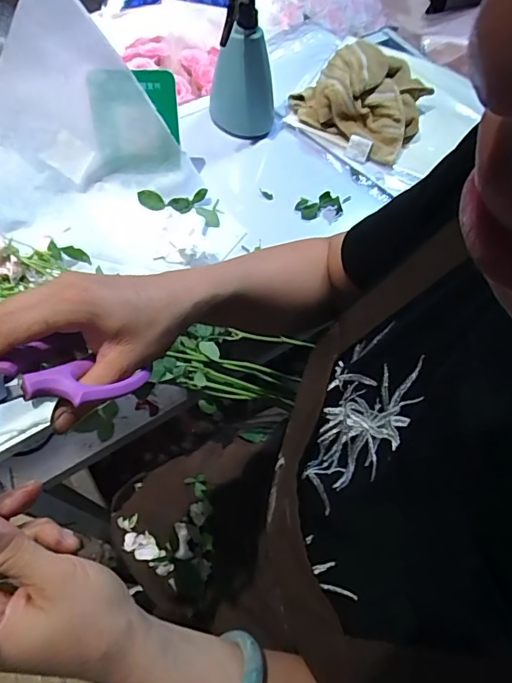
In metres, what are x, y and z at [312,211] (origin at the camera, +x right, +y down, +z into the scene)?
(0.082, -0.191, 0.707)

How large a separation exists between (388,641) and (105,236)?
577mm

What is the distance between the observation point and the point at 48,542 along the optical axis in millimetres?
262

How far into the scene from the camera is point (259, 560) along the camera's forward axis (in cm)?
52.0

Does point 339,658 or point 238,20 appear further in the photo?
point 238,20

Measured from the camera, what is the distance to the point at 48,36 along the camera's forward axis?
58.7 centimetres

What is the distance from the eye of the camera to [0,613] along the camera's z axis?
0.744 feet

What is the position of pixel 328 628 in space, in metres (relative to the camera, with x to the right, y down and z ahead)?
(0.039, 0.153, 0.258)

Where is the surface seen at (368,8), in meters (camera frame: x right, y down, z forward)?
(0.275, -0.812, 1.175)

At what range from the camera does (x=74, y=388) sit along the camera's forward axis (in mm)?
269

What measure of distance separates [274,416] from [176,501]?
16.3 cm

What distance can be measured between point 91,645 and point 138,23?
3.996ft

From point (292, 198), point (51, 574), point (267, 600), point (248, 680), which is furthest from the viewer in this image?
point (292, 198)

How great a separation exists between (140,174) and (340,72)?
1.113 ft

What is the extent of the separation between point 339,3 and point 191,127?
0.684 metres

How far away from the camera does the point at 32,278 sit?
1.911ft

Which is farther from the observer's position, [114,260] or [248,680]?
[114,260]

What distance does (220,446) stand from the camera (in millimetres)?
631

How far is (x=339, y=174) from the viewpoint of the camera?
0.746 m

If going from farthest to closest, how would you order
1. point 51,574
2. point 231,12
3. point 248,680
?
point 231,12
point 248,680
point 51,574

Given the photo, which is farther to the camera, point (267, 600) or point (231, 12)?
point (231, 12)

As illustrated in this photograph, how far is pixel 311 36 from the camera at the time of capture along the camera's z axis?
2.895 feet

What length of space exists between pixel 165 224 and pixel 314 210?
21.9cm
